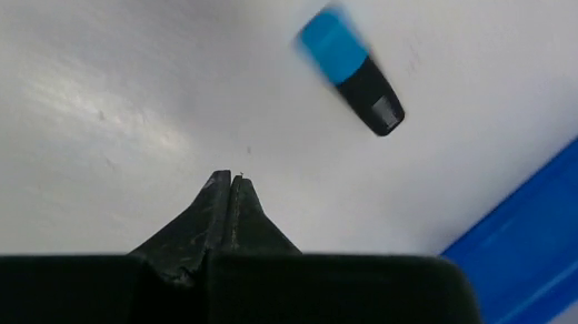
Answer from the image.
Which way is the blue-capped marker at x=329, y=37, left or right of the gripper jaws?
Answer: Right.
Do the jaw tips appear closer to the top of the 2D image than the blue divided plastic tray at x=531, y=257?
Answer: Yes.
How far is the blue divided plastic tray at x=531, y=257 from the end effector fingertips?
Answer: 41.0 centimeters.
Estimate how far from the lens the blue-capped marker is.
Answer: 22.3 centimeters.
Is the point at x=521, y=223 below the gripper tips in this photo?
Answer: Yes.
